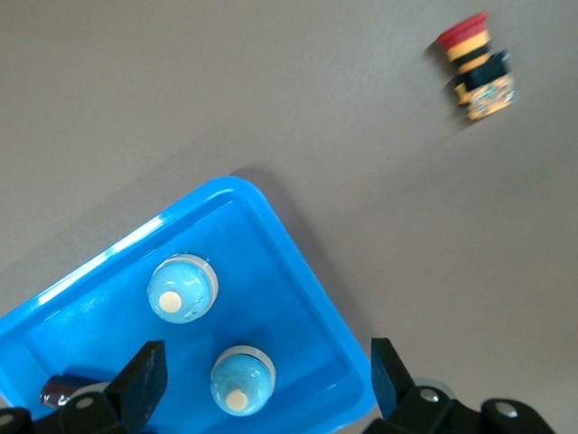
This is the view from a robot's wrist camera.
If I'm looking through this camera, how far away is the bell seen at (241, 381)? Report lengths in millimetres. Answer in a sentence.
The bell seen at (241, 381) sits 320 mm from the camera.
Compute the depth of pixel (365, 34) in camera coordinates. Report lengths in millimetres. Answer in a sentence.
From the lens, pixel (365, 34) is about 308 mm away.
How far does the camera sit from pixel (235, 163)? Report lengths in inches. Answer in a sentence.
The distance between the lens and pixel (235, 163) is 13.0 in.
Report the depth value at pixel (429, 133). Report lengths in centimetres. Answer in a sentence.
The depth of pixel (429, 133) is 31.9 cm.
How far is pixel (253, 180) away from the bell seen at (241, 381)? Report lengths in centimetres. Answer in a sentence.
The direct distance between pixel (253, 180) and the bell seen at (241, 381) works out to 18.6 cm.
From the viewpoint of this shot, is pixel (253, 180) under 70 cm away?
Yes
